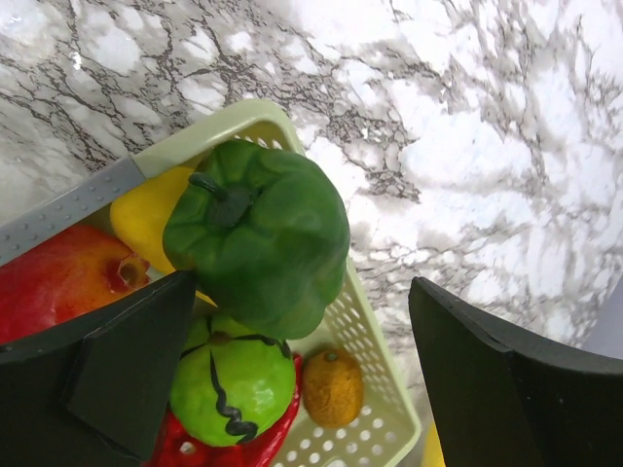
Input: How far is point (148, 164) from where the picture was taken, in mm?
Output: 144 mm
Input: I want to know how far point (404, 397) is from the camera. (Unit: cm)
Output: 27.9 cm
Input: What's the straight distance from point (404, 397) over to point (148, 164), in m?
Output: 0.236 m
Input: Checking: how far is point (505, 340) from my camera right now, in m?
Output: 0.083 m
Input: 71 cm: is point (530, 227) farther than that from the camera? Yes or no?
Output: no
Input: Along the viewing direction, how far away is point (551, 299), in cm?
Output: 54.9 cm
